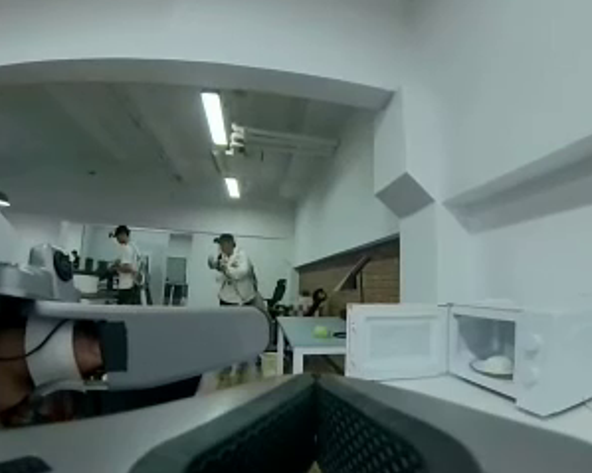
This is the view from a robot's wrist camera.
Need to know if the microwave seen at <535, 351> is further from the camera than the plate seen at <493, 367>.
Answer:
Nope
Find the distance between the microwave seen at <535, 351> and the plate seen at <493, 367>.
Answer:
Just about 0.8 feet.
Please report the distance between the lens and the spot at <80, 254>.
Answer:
The spot at <80, 254> sits about 17.9 feet away.
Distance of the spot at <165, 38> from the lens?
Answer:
I'd say 4.5 feet.
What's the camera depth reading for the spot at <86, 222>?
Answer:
Close to 18.0 feet.
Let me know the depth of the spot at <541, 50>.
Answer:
Somewhere near 2.3 feet.
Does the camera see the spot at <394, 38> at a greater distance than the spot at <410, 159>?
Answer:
Yep
